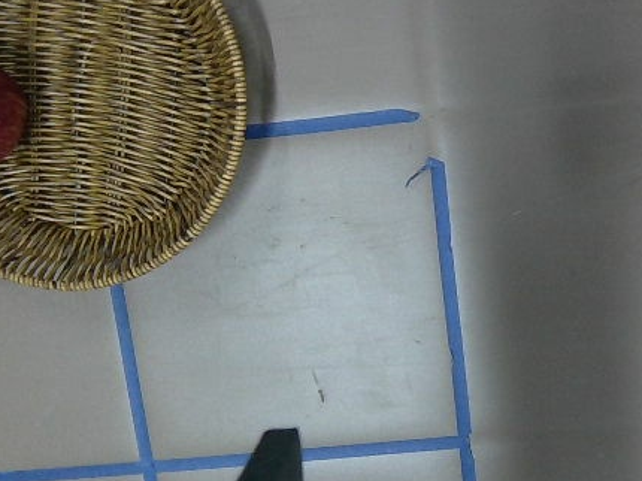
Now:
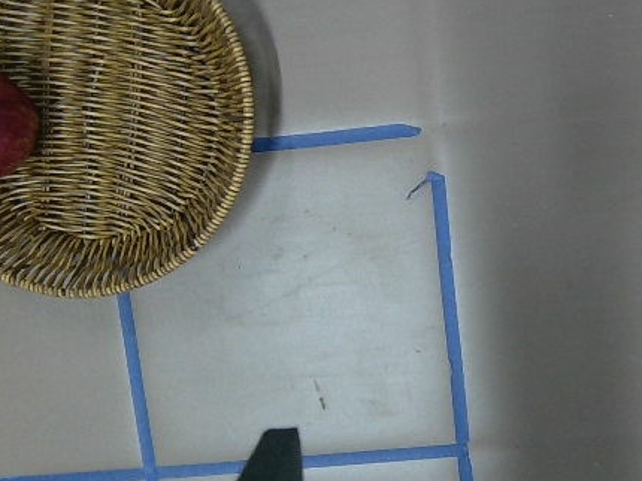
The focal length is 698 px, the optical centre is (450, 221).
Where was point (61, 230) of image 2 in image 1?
[52, 221]
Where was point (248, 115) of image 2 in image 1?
[241, 101]
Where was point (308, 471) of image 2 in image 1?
[308, 466]
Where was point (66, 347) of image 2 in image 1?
[59, 340]
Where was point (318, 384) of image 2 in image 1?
[317, 376]
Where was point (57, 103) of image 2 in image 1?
[45, 90]
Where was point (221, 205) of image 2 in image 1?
[215, 194]
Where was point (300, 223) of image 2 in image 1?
[297, 211]
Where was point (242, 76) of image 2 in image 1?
[234, 60]
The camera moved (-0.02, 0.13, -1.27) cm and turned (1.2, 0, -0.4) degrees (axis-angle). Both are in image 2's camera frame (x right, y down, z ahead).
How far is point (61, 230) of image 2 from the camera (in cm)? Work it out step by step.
Match in image 1: (52, 221)
Lens distortion: small
Without the rotation = (52, 221) rotated by (-1.2, 0, 0.4) degrees = (52, 233)
Shift in x = 52 - 61 = -9 px, too small to triangulate
Estimated depth ~ 48.3 cm
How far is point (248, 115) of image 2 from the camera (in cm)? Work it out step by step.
Match in image 1: (241, 101)
Lens distortion: small
Without the rotation = (241, 101) rotated by (-1.2, 0, 0.4) degrees = (242, 115)
Shift in x = 242 - 248 = -6 px, too small to triangulate
Estimated depth ~ 44.9 cm
